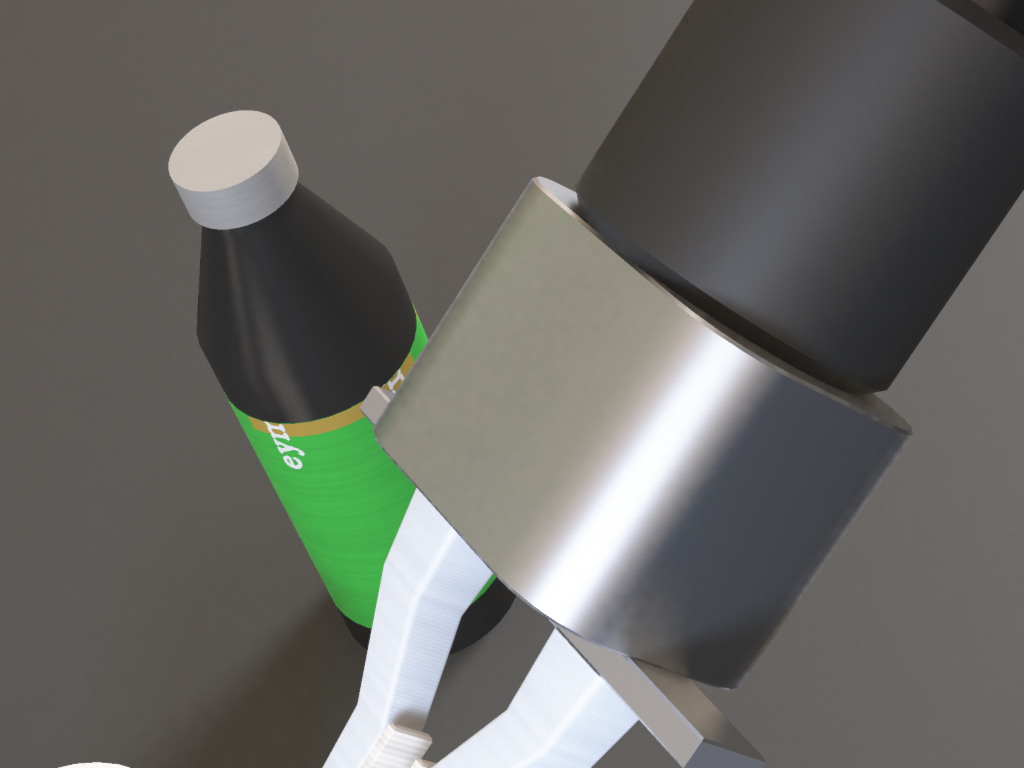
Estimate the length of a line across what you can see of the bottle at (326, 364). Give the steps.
Real size ≈ 5.5 cm
Edges: (235, 411), (418, 317)
Apparent size = √((418 − 235)² + (411 − 317)²) = 206 px
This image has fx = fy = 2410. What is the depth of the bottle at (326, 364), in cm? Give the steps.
Depth = focal length × real size ÷ apparent size = 2410 × 5.5 ÷ 206 = 64.3 cm
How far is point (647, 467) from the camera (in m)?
0.380
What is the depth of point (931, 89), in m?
0.375
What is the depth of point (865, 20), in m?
0.375
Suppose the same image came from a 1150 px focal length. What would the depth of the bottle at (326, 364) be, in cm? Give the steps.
Depth = focal length × real size ÷ apparent size = 1150 × 5.5 ÷ 206 = 30.7 cm
